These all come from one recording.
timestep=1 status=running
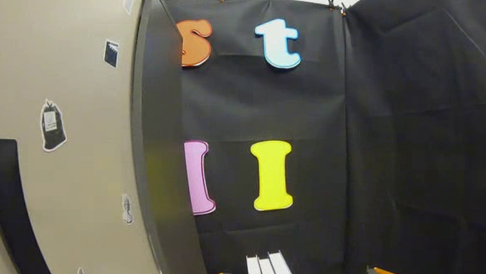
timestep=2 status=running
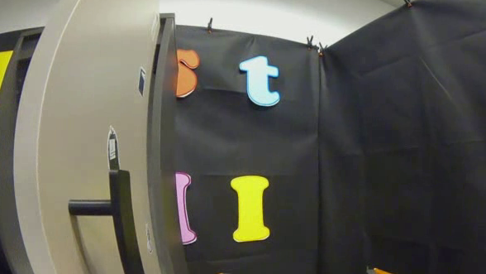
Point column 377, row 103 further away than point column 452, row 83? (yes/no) yes
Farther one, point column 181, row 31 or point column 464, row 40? The farther one is point column 181, row 31.
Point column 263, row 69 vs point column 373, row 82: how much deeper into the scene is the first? 25.8 centimeters, approximately.
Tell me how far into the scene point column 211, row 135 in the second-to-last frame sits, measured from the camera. 96.5 centimeters.
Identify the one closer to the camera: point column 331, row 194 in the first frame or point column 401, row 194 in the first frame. Should be point column 401, row 194 in the first frame.
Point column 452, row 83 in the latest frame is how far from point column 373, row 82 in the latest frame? Roughly 33.3 centimeters in a straight line.
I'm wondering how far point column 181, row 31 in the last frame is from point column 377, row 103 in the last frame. Looks like 86.9 centimeters.
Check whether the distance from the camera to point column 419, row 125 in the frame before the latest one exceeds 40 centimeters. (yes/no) yes
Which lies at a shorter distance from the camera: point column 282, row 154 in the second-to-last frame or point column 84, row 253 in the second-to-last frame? Looks like point column 84, row 253 in the second-to-last frame.
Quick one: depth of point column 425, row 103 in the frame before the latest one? Its depth is about 62.7 centimeters.
